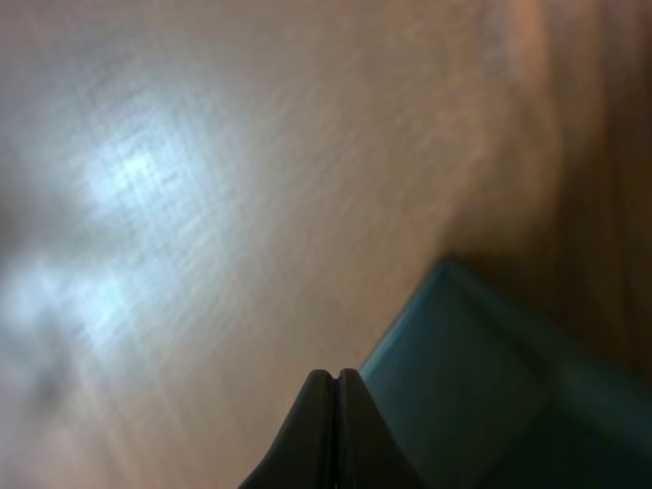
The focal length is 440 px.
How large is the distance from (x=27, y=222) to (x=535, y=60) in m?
0.175

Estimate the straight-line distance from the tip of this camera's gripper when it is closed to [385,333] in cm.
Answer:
6.6

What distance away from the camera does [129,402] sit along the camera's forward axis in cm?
16.4

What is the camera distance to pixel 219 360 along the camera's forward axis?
0.160 m

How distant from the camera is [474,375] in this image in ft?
0.499

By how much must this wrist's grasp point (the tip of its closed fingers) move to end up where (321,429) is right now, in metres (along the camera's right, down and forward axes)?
(-0.001, -0.006, -0.028)

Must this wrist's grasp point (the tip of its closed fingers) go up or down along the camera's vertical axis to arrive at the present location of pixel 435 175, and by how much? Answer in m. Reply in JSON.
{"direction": "up", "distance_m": 0.057}

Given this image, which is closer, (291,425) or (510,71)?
(291,425)

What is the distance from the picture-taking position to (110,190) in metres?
0.147

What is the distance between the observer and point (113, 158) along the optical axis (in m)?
0.145

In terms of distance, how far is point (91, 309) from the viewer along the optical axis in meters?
0.156

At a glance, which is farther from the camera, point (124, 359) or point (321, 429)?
point (124, 359)

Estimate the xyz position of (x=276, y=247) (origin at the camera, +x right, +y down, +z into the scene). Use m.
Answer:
(-0.017, 0.001, 0.151)

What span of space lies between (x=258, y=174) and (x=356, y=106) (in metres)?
0.038

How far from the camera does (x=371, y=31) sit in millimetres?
136

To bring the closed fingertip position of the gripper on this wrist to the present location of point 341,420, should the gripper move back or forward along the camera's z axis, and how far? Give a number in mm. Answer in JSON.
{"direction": "back", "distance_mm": 24}

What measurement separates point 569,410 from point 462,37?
134 millimetres

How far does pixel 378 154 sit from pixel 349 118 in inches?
0.57

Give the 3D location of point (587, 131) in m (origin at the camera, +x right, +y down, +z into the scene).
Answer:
(0.085, -0.037, 0.141)

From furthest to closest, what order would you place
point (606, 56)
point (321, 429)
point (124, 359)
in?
point (124, 359) > point (606, 56) > point (321, 429)

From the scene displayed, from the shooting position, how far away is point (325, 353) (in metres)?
0.159

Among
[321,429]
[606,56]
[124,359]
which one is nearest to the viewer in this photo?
[321,429]

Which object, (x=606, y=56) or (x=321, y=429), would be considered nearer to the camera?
(x=321, y=429)

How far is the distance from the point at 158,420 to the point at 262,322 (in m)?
0.057

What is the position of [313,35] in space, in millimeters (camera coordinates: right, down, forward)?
(-4, -65, 136)

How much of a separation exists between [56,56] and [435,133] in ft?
0.403

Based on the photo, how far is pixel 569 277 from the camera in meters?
0.152
